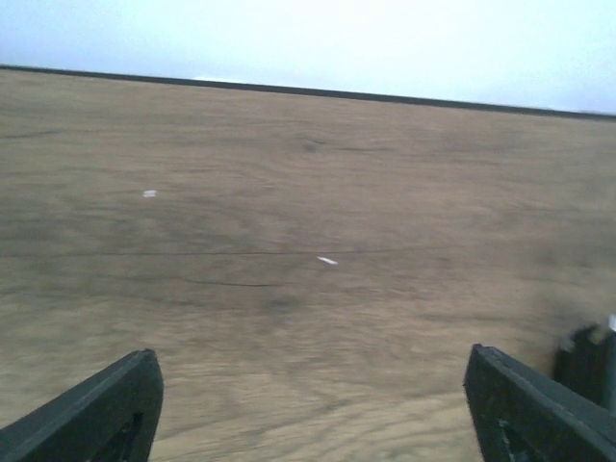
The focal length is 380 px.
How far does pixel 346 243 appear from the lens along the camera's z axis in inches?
14.69

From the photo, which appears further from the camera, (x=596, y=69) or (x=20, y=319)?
(x=596, y=69)

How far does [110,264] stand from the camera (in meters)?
0.32

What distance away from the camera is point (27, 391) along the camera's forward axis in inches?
10.28

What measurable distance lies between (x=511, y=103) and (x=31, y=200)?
62.3cm

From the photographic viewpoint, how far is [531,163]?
48.8cm

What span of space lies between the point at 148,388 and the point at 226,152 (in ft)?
1.15

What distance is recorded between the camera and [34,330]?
0.28m

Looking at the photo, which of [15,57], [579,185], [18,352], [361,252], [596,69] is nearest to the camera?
[18,352]

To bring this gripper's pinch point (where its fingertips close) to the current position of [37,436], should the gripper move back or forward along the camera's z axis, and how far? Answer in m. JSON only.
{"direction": "back", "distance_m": 0.040}

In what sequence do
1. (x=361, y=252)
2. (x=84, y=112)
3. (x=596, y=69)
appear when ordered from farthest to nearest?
(x=596, y=69) → (x=84, y=112) → (x=361, y=252)

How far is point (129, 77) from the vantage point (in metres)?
0.45

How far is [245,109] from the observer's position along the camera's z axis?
447 millimetres

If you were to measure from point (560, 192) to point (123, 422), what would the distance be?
1.751 feet

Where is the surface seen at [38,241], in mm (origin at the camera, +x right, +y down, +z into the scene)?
(-233, 6, 318)

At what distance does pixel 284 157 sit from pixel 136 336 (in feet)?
0.76

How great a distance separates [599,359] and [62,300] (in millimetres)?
425

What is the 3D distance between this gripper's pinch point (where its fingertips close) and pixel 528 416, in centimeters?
4.8

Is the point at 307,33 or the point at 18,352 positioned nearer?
the point at 18,352

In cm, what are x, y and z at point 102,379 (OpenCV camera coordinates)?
(-4.1, 2.9, 7.4)

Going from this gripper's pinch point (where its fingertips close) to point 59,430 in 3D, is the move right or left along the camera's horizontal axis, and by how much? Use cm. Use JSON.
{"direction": "left", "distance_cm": 3.9}

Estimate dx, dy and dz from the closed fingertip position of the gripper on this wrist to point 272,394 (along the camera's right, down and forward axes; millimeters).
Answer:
(-31, 88, 193)

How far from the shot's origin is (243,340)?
1.003 ft

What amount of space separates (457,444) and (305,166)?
296 mm

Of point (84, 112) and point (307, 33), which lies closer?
point (84, 112)

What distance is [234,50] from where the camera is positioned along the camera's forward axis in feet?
1.48

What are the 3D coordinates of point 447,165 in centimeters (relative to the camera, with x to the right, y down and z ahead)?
(16.4, -8.4, 45.7)
